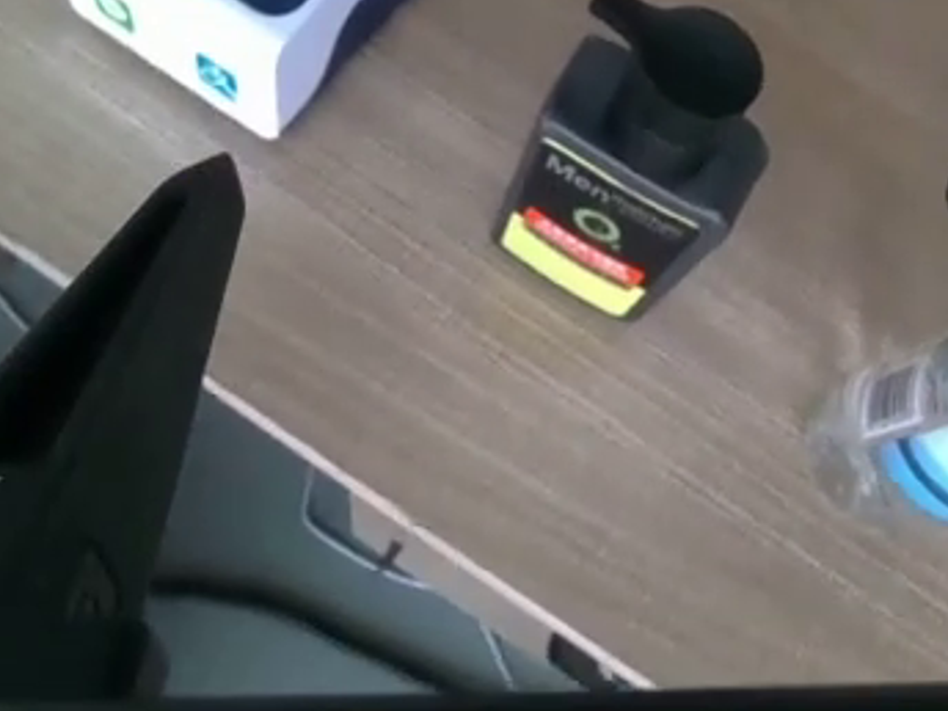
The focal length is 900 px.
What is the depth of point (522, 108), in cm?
35.9
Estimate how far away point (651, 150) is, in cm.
23.7
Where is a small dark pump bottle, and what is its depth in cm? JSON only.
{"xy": [643, 163], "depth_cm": 24.3}
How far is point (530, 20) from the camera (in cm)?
37.4
